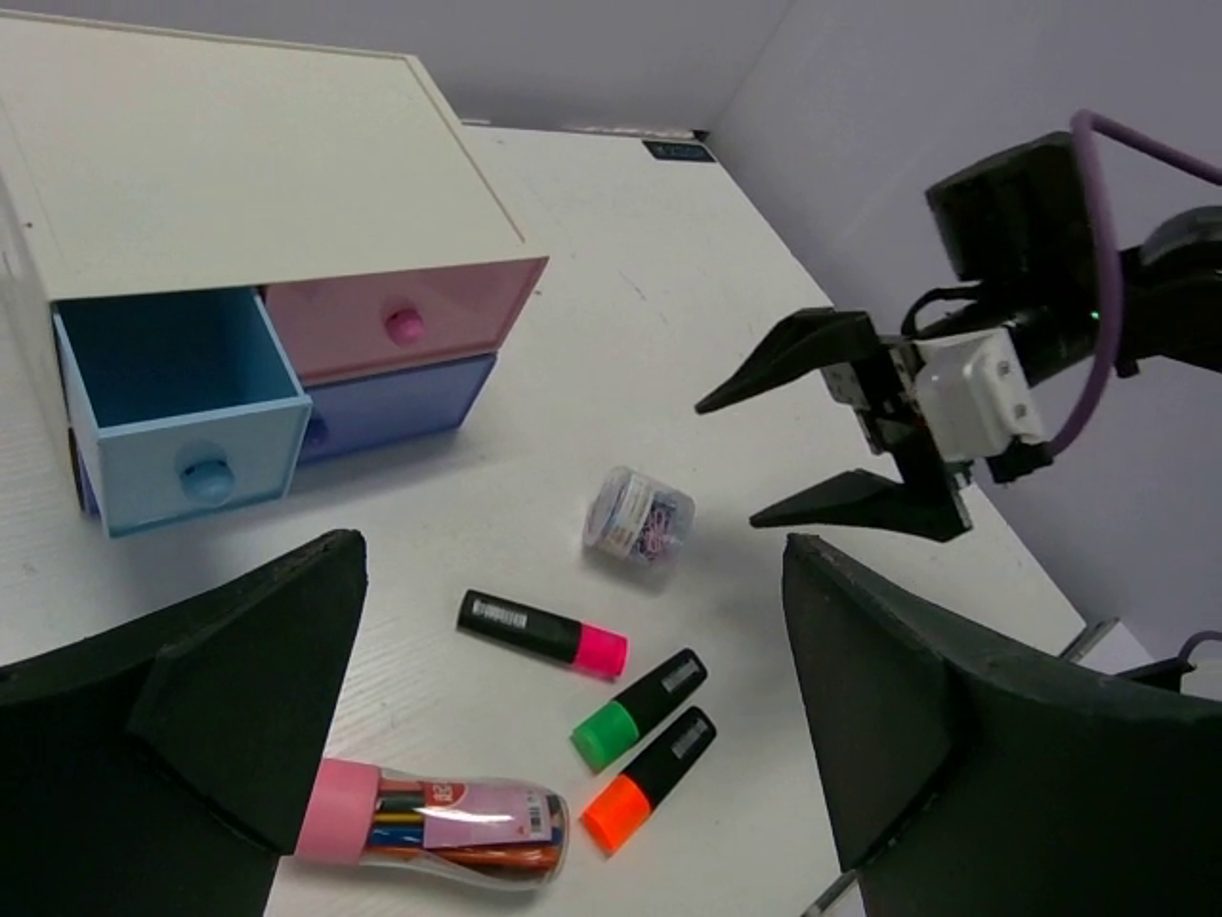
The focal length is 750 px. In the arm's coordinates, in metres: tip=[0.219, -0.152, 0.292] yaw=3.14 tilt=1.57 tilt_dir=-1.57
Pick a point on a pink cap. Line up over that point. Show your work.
Pink cap: pixel (337, 822)
Going straight down, the gripper lands at: (329, 827)
Error right in the image ≈ 0.003 m
Error up in the image ≈ 0.003 m
Image right, in the arm's axes = (cos(yaw), sin(yaw)) = (cos(3.14), sin(3.14)) = (-1.000, 0.002)
Image up, in the arm's axes = (-sin(yaw), cos(yaw)) = (-0.002, -1.000)
Move = error right × image right + error up × image up = 0.003 × (-1.000, 0.002) + 0.003 × (-0.002, -1.000) = (-0.003, -0.003) m
Goal = tip + move = (0.219, -0.152) + (-0.003, -0.003) = (0.216, -0.155) m
Distance to move = √((-0.003)² + (-0.003)²) = 0.004 m
Lined up before moving (within 0.02 m)? 0.004 < 0.02, so yes
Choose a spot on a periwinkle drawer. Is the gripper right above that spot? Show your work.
Periwinkle drawer: pixel (384, 409)
Going straight down, the gripper lands at: (329, 827)
Error right in the image ≈ -0.021 m, after correcting for the viewing angle (in raw pixels, the point is right of the landing spot)
Error up in the image ≈ 0.226 m
Image right, in the arm's axes = (cos(yaw), sin(yaw)) = (cos(3.14), sin(3.14)) = (-1.000, 0.002)
Image up, in the arm's axes = (-sin(yaw), cos(yaw)) = (-0.002, -1.000)
Move = error right × image right + error up × image up = -0.021 × (-1.000, 0.002) + 0.226 × (-0.002, -1.000) = (0.021, -0.226) m
Goal = tip + move = (0.219, -0.152) + (0.021, -0.226) = (0.240, -0.378) m
Distance to move = √(0.021² + (-0.226)²) = 0.227 m
Lined up (within 0.02 m)? 0.227 ≥ 0.02, so no
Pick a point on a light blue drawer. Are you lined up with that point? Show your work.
Light blue drawer: pixel (188, 463)
Going straight down, the gripper lands at: (329, 827)
Error right in the image ≈ -0.095 m
Error up in the image ≈ 0.101 m
Image right, in the arm's axes = (cos(yaw), sin(yaw)) = (cos(3.14), sin(3.14)) = (-1.000, 0.002)
Image up, in the arm's axes = (-sin(yaw), cos(yaw)) = (-0.002, -1.000)
Move = error right × image right + error up × image up = -0.095 × (-1.000, 0.002) + 0.101 × (-0.002, -1.000) = (0.095, -0.101) m
Goal = tip + move = (0.219, -0.152) + (0.095, -0.101) = (0.314, -0.253) m
Distance to move = √(0.095² + (-0.101)²) = 0.139 m
Lined up (within 0.02 m)? 0.139 ≥ 0.02, so no
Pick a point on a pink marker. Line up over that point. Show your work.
Pink marker: pixel (587, 648)
Going straight down, the gripper lands at: (329, 827)
Error right in the image ≈ 0.129 m
Error up in the image ≈ 0.119 m
Image right, in the arm's axes = (cos(yaw), sin(yaw)) = (cos(3.14), sin(3.14)) = (-1.000, 0.002)
Image up, in the arm's axes = (-sin(yaw), cos(yaw)) = (-0.002, -1.000)
Move = error right × image right + error up × image up = 0.129 × (-1.000, 0.002) + 0.119 × (-0.002, -1.000) = (-0.129, -0.119) m
Goal = tip + move = (0.219, -0.152) + (-0.129, -0.119) = (0.090, -0.271) m
Distance to move = √((-0.129)² + (-0.119)²) = 0.176 m
Lined up before moving (within 0.02 m)? 0.176 ≥ 0.02, so no
